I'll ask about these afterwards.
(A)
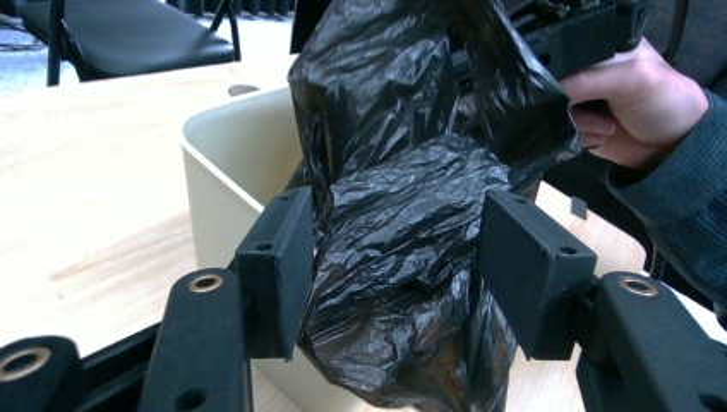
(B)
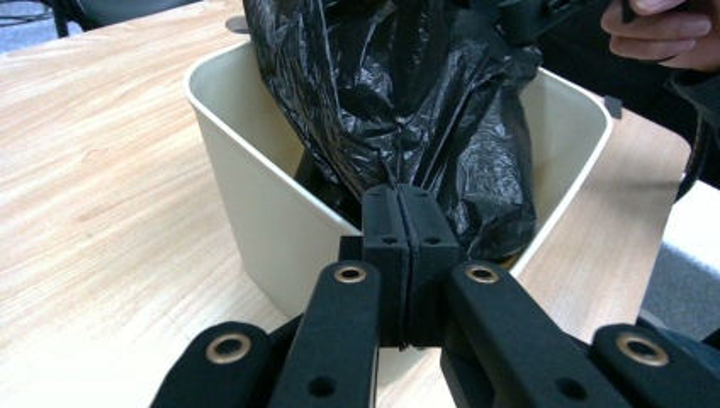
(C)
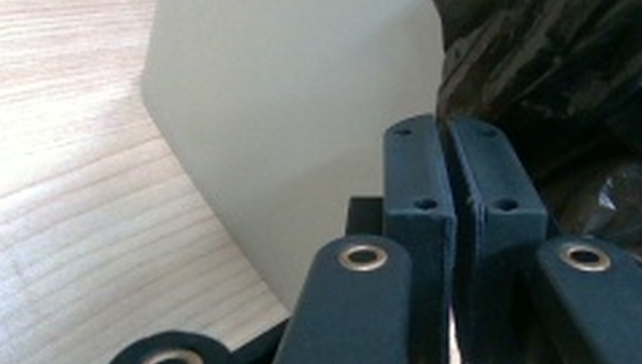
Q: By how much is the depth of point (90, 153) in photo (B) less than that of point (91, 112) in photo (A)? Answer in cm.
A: 8.3 cm
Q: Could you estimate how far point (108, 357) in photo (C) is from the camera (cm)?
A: 17.1 cm
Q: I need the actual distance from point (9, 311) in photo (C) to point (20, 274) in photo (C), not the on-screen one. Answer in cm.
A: 1.1 cm
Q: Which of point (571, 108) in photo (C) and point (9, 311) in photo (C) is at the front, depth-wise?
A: point (571, 108) in photo (C)
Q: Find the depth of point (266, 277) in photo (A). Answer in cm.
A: 7.3 cm
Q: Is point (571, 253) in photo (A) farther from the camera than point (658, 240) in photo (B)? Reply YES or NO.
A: NO
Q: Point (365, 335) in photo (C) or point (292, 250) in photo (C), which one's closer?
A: point (365, 335) in photo (C)
